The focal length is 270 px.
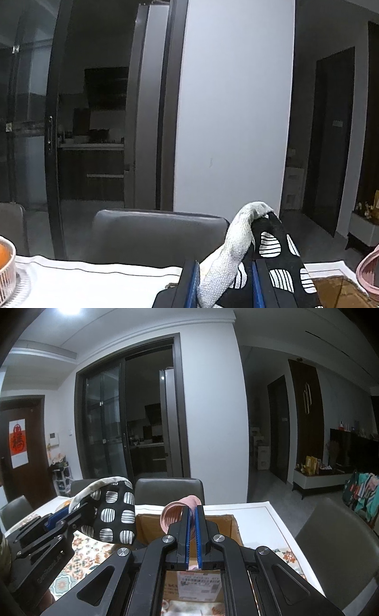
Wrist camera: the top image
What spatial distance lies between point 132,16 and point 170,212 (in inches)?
120.63

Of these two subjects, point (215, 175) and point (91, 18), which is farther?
point (91, 18)

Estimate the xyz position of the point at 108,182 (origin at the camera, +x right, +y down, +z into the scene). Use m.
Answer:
(-1.016, 0.321, 3.285)

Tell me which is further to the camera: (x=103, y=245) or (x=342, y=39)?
(x=342, y=39)

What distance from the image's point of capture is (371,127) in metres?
2.109

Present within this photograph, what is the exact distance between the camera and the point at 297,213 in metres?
3.331

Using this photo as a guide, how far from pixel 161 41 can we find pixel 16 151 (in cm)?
109.3

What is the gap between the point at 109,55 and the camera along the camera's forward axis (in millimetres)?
3327

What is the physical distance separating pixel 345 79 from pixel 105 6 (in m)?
2.691

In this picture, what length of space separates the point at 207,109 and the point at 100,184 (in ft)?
7.690

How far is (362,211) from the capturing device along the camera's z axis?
81.62 inches

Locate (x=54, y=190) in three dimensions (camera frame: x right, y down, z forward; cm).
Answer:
(-81.4, 18.4, 148.6)

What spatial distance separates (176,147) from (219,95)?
339 mm

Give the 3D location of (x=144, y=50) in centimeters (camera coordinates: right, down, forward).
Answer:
(-27.5, -62.2, 153.7)

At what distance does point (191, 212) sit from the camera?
1.414m

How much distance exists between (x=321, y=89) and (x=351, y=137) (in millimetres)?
1023

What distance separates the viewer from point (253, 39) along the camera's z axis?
52.36 inches

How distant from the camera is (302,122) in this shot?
11.487ft

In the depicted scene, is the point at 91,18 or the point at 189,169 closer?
the point at 189,169

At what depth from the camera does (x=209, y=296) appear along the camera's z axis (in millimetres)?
97

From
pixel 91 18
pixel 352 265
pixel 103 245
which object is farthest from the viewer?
pixel 91 18

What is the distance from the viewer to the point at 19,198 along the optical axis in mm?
1510

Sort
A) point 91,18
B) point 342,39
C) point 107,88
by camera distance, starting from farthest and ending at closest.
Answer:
point 107,88
point 91,18
point 342,39
